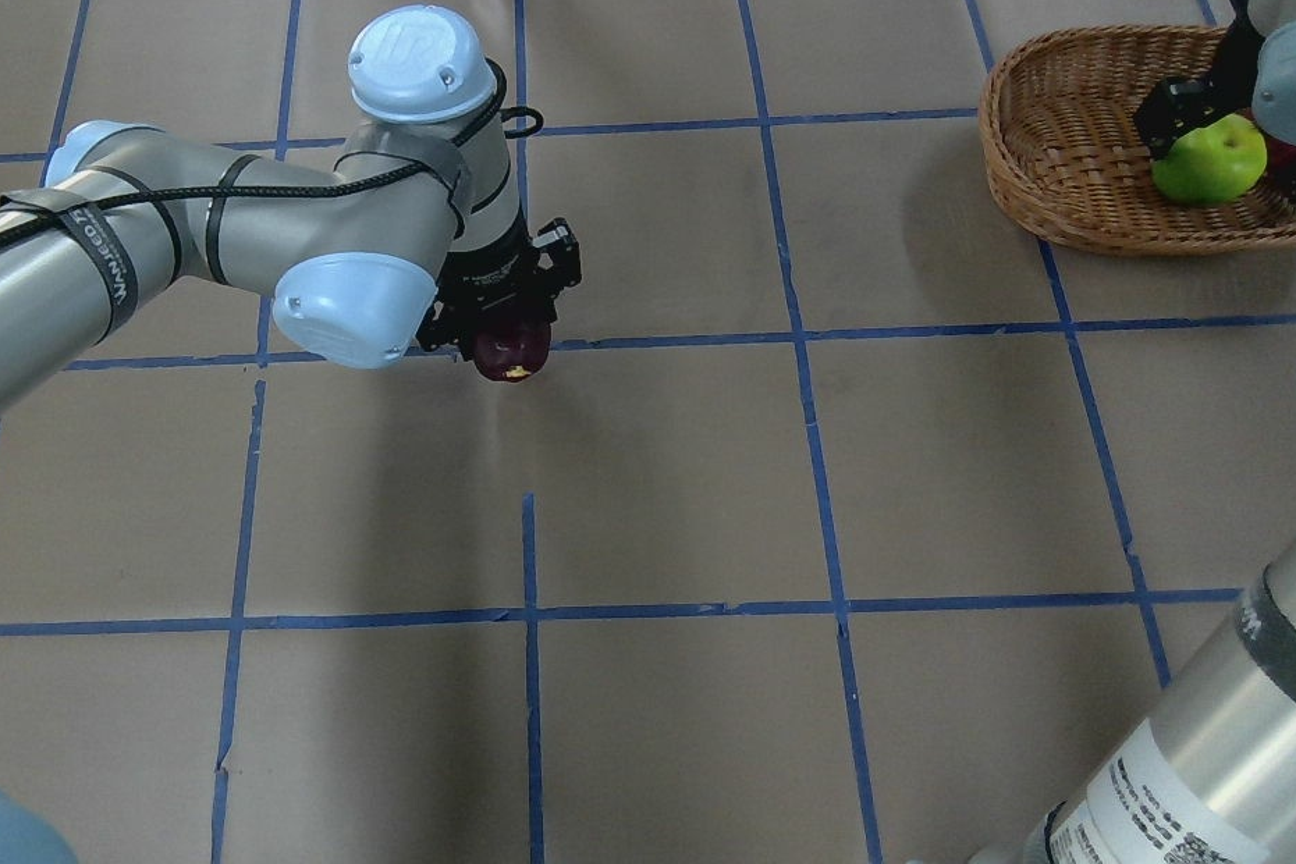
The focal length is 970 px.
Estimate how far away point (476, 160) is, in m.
0.550
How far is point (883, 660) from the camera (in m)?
0.757
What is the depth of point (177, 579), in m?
0.812
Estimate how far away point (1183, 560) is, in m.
0.774
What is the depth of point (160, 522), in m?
0.833
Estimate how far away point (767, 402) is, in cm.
84.8
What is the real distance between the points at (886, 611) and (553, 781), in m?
0.294
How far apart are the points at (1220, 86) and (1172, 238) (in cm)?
12.8
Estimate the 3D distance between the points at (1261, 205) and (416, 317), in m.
0.831
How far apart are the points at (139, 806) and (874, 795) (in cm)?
55.3
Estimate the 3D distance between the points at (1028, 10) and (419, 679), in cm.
89.7
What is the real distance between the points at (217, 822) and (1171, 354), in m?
0.879
